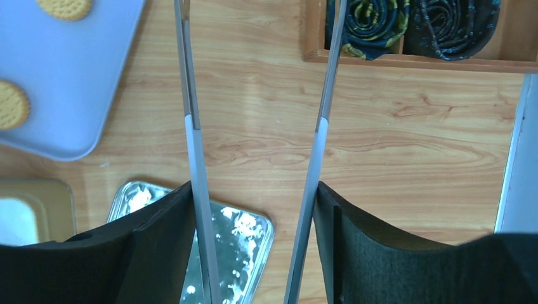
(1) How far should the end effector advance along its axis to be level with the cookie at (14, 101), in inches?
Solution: 4.9 in
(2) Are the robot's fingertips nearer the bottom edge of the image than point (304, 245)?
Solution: No
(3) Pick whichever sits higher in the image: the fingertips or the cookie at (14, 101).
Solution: The cookie at (14, 101)
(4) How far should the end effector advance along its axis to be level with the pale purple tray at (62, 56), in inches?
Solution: 6.5 in
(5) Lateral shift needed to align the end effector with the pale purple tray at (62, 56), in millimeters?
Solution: Left: 200 mm
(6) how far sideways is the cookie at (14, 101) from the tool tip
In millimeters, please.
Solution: Left: 241 mm
